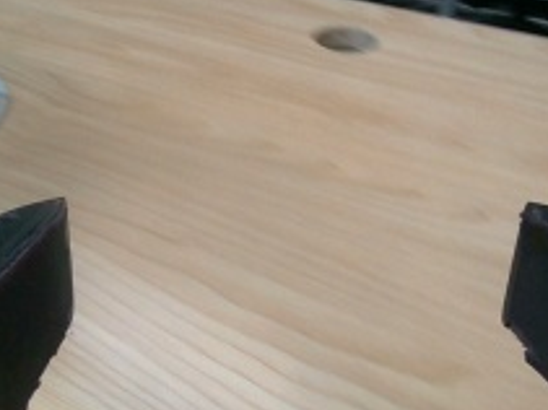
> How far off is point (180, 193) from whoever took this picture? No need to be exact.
30 cm
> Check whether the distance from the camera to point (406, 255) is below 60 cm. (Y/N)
Y
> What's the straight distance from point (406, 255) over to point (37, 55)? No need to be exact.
31 cm
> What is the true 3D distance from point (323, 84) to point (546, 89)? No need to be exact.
15 cm
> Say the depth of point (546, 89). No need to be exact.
40 cm
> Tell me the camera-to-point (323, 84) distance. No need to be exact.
40 cm
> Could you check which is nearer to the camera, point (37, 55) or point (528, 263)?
Point (528, 263)
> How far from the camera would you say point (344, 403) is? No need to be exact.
21 cm
